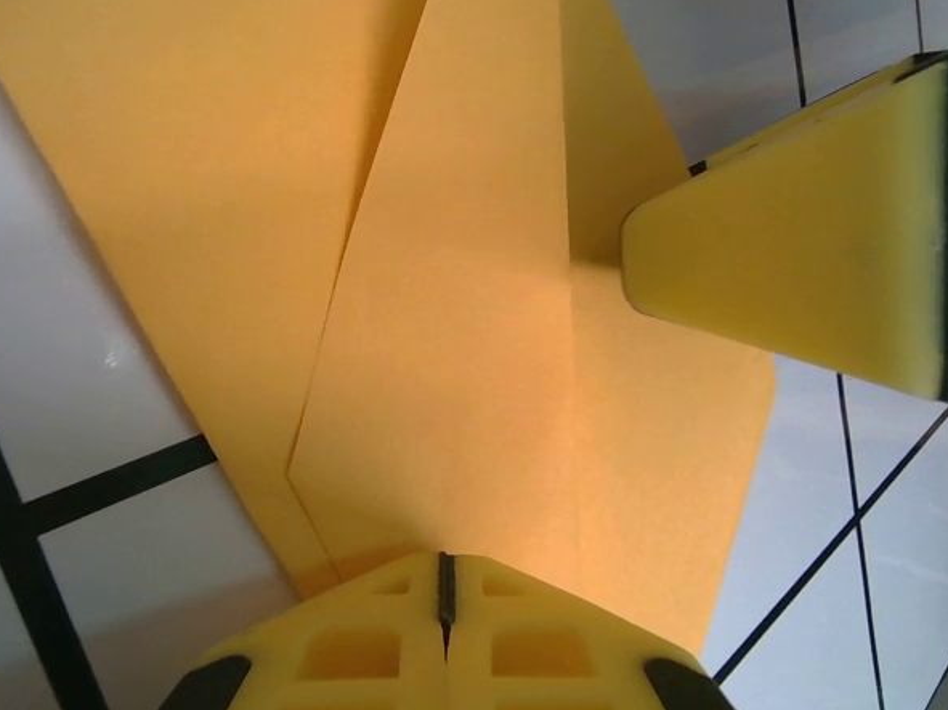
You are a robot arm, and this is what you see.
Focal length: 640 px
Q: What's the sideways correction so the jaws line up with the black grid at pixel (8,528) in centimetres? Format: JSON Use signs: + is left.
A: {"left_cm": 4.7}
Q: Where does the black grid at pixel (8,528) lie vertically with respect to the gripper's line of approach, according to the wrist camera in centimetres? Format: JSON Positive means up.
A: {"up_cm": 2.6}
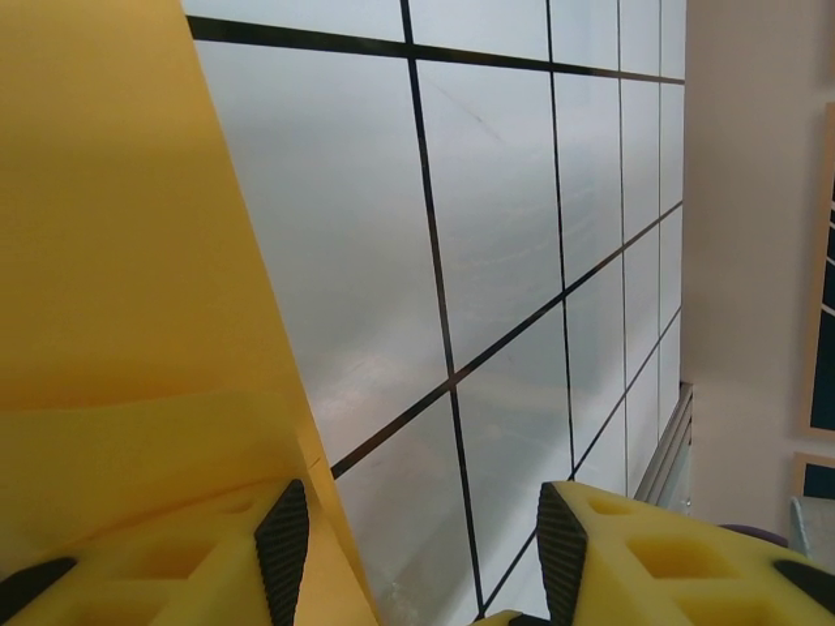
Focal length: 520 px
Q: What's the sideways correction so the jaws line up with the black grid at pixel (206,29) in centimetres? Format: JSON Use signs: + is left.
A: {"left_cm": 4.0}
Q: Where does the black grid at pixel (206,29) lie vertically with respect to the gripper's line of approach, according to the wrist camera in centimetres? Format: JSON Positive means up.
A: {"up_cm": 7.8}
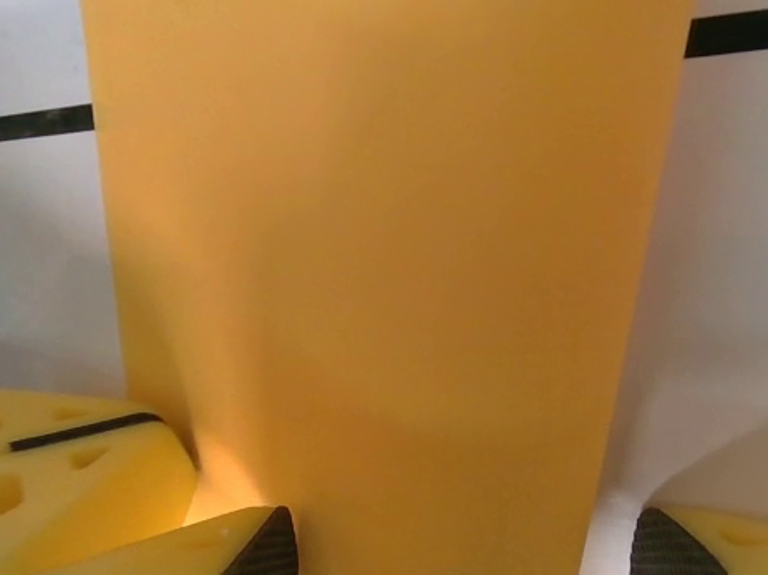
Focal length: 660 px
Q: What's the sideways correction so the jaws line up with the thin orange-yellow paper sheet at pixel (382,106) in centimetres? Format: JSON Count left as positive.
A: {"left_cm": 1.1}
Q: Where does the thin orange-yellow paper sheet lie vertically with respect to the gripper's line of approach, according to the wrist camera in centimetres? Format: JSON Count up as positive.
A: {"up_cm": 5.7}
